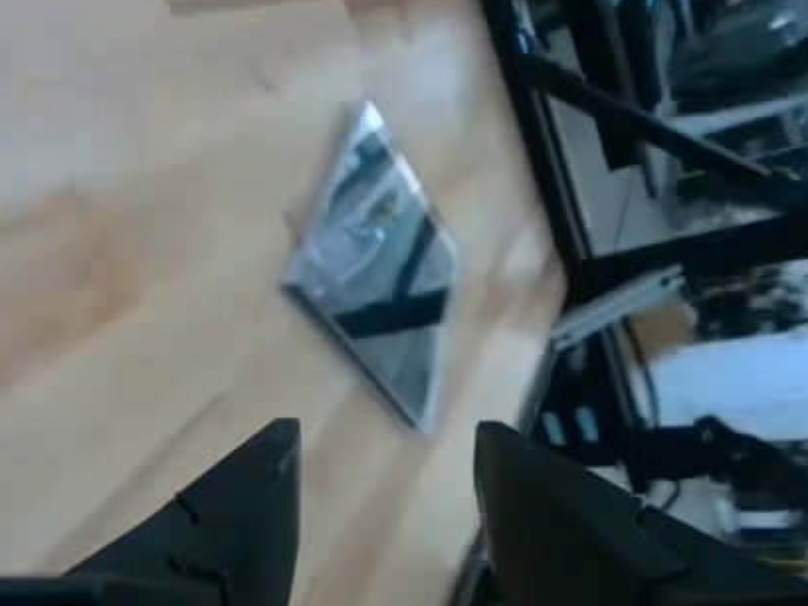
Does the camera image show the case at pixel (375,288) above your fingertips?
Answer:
Yes.
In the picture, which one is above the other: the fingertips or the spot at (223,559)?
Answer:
The fingertips.
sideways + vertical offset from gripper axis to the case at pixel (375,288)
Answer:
Right: 13 millimeters / down: 48 millimeters.
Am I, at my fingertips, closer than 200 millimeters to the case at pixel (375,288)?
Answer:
No.
